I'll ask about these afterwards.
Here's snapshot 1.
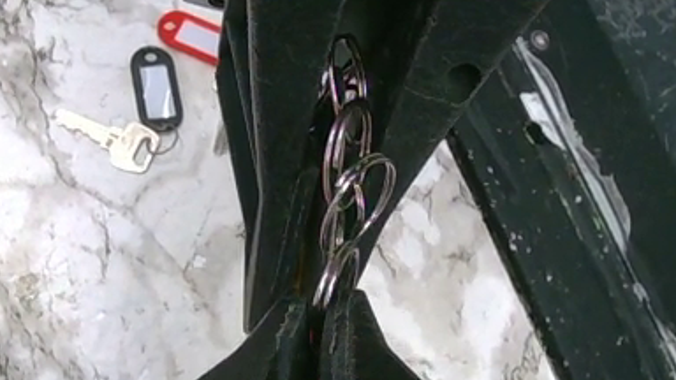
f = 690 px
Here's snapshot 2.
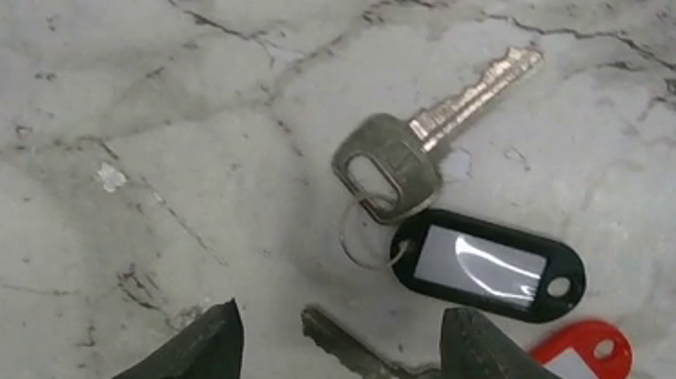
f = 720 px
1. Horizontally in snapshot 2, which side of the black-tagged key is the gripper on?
Left
